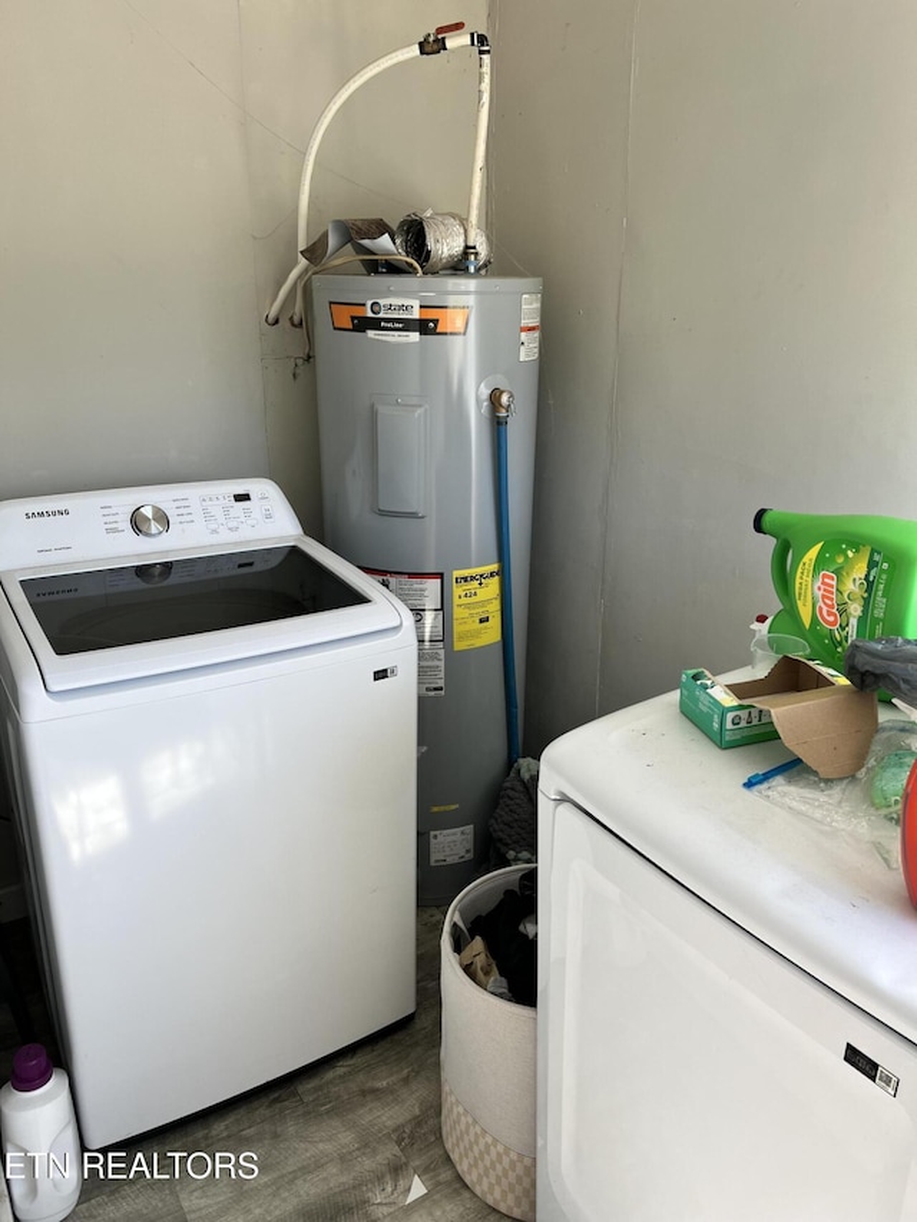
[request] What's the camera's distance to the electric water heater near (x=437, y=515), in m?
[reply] 2.52
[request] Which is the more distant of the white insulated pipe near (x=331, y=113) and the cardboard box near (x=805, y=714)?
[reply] white insulated pipe
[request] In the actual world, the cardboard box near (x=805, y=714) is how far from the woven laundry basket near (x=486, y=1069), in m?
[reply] 0.81
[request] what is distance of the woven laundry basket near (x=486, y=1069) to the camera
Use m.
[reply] 2.03
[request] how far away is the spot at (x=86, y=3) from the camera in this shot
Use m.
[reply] 2.35
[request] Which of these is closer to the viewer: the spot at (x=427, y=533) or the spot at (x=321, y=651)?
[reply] spot at (x=321, y=651)
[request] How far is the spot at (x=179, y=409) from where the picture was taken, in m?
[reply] 2.64
